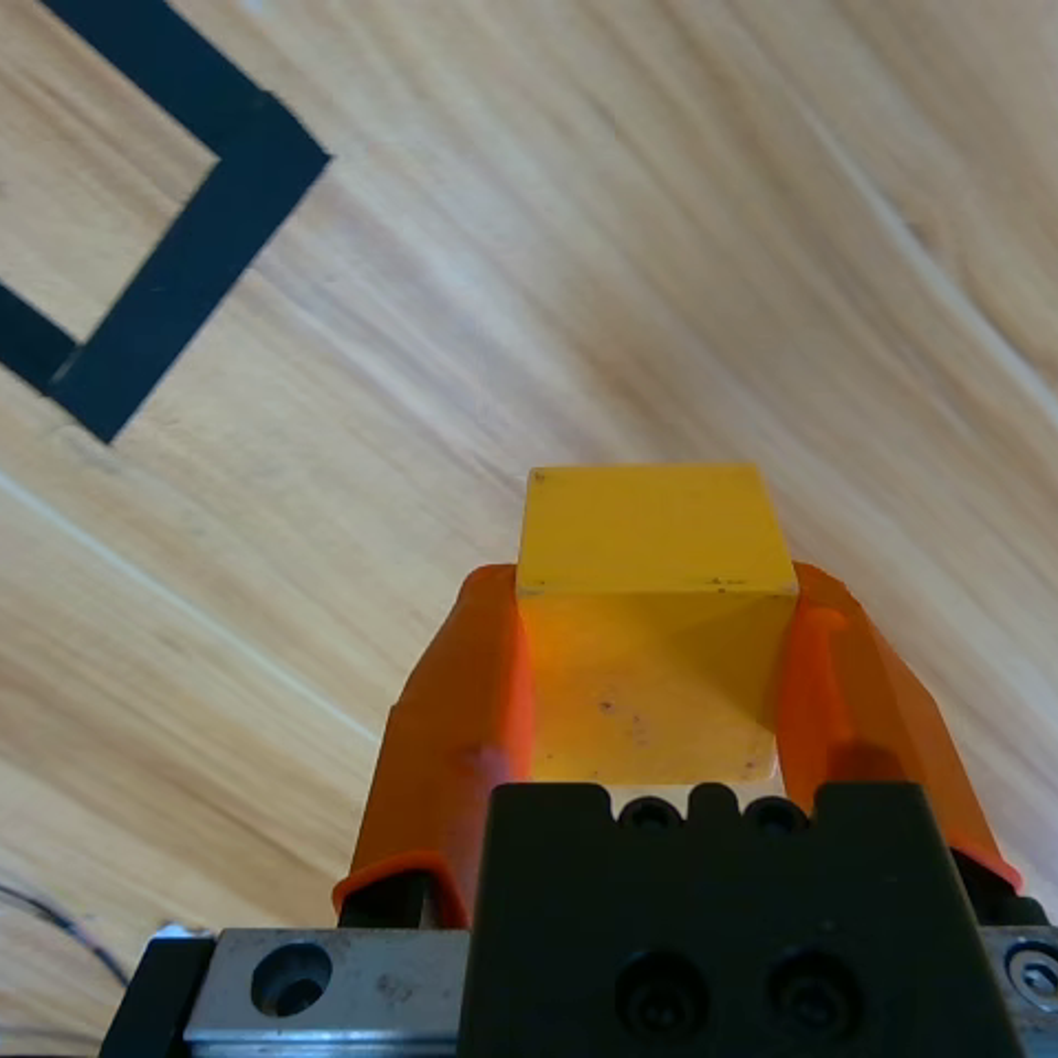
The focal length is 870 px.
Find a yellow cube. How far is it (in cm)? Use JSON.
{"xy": [655, 578], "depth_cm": 12.9}
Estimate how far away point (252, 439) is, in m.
0.236
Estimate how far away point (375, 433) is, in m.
0.236
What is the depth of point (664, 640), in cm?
13.2
